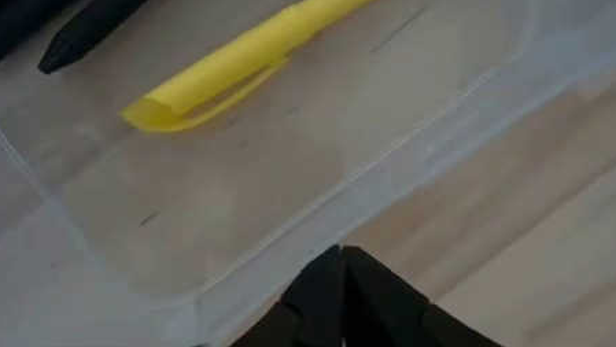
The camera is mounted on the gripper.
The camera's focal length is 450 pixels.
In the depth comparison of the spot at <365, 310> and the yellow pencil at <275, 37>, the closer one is the spot at <365, 310>.
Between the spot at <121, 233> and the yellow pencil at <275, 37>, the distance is 3.3 inches.
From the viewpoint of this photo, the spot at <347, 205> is 6.2 inches away.
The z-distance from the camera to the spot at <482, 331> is 6.3 inches.
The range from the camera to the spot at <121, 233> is 6.0 inches.
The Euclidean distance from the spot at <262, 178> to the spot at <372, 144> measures 1.6 inches.
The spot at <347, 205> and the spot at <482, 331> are 2.7 inches apart.
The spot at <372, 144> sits 6.1 inches from the camera.
